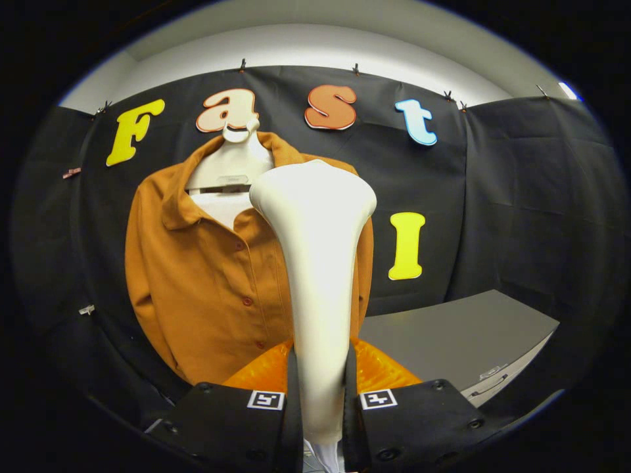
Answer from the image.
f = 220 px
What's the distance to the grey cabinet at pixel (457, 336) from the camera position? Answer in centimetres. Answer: 33.5
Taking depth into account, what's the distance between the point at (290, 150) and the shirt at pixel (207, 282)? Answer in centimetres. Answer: 26.8
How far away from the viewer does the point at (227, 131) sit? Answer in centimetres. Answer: 29.5
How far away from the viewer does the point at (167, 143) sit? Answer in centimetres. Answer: 58.8
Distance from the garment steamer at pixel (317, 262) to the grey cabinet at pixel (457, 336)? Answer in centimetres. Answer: 43.3
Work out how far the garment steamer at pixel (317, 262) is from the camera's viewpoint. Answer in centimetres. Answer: 11.3
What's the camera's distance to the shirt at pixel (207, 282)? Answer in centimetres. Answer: 30.0
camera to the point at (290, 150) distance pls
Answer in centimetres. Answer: 30.9
